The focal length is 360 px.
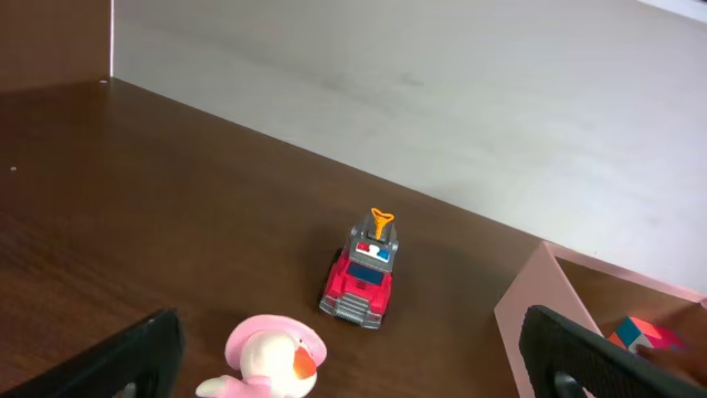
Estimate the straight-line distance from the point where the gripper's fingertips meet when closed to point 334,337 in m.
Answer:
0.232

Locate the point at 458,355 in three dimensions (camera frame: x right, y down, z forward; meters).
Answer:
(0.098, 0.146, 0.336)

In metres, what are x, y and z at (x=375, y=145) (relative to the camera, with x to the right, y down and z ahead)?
(0.035, -0.093, 0.616)

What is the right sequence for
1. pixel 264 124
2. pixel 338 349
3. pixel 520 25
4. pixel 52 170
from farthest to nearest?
pixel 264 124, pixel 520 25, pixel 52 170, pixel 338 349

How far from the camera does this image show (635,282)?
0.369 meters

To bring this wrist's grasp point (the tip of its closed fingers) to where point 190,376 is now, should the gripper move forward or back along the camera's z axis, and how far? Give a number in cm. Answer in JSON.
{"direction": "forward", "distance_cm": 14.8}

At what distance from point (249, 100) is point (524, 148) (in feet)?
1.535

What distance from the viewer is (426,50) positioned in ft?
1.766

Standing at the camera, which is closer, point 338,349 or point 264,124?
point 338,349

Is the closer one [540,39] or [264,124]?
[540,39]

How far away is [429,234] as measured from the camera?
1.693 feet

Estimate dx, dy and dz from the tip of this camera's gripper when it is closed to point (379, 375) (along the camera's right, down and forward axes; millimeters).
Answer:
(21, 109, 196)

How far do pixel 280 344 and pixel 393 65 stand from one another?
0.461 metres

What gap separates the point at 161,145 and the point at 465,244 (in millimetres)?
455

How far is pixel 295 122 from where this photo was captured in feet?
2.057

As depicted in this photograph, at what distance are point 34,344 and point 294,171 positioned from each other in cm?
37.0

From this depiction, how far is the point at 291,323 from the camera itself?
254 mm

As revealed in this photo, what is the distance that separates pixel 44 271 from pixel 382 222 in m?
0.281

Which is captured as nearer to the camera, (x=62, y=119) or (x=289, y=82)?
(x=62, y=119)

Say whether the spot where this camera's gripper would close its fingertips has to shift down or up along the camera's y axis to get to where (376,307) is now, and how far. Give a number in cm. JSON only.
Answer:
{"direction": "down", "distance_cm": 6.0}

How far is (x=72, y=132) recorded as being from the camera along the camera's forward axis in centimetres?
45.9

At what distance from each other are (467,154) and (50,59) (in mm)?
667

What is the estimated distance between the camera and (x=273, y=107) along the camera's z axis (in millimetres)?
624

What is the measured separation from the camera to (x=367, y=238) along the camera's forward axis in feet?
1.062

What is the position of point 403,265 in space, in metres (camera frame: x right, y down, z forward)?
(0.059, 0.079, 0.432)

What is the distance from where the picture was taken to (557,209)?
23.72 inches

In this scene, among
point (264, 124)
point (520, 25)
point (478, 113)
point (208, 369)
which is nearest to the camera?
point (208, 369)
